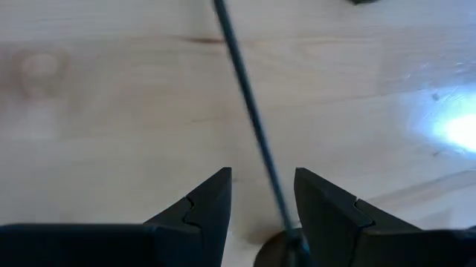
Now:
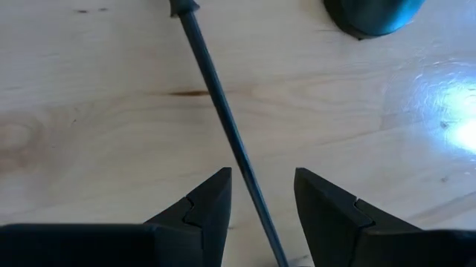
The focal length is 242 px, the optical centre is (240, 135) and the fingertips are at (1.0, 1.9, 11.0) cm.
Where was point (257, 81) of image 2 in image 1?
[265, 35]
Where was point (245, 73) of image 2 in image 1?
[254, 25]
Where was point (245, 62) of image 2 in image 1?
[255, 16]
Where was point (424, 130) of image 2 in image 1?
[417, 101]
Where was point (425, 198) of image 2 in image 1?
[418, 171]
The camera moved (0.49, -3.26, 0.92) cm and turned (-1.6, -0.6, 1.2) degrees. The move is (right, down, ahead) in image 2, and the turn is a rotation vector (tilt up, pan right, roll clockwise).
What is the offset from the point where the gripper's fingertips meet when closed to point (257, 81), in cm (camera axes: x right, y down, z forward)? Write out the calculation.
Match in image 1: (265, 35)
Lens distortion: small
With the camera's turn undone = (265, 35) rotated by (1.6, 0.6, -1.2) degrees = (266, 26)
Disparity in y = 26 - 81 = -55 px
Pixels from centre = 26 - 135 = -109 px
Depth = (focal length · move down - pixels from centre · move ahead) / disparity = (242 · (-3.26) - (-109) · 0.92) / (-55) = (-788.92 - (-100.28)) / (-55) = -688.64 / (-55) = 12.5 cm
Right of the camera = (x - centre x) · depth / focal length = (257 - 240) · 12.5 / 242 = 0.9 cm
Down from the camera = (y - centre y) · depth / focal length = (81 - 135) · 12.5 / 242 = -2.8 cm
Offset = (right, down, depth) - fingertips = (0.9, -2.8, 12.5) - (1.0, 1.9, 11.0) = (-0.1, -4.7, 1.5) cm
Would closing now pinch that exact spot? no
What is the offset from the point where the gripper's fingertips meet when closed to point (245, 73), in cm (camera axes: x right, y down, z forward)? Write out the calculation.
Match in image 1: (254, 25)
Lens distortion: small
With the camera's turn undone = (254, 25) rotated by (1.6, 0.6, -1.2) degrees = (254, 16)
Disparity in y = 16 - 73 = -57 px
Pixels from centre = 16 - 135 = -119 px
Depth = (focal length · move down - pixels from centre · move ahead) / disparity = (242 · (-3.26) - (-119) · 0.92) / (-57) = (-788.92 - (-109.48)) / (-57) = -679.44 / (-57) = 11.9 cm
Right of the camera = (x - centre x) · depth / focal length = (245 - 240) · 11.9 / 242 = 0.2 cm
Down from the camera = (y - centre y) · depth / focal length = (73 - 135) · 11.9 / 242 = -3.0 cm
Offset = (right, down, depth) - fingertips = (0.2, -3.0, 11.9) - (1.0, 1.9, 11.0) = (-0.8, -4.9, 0.9) cm
Would closing now pinch that exact spot? no
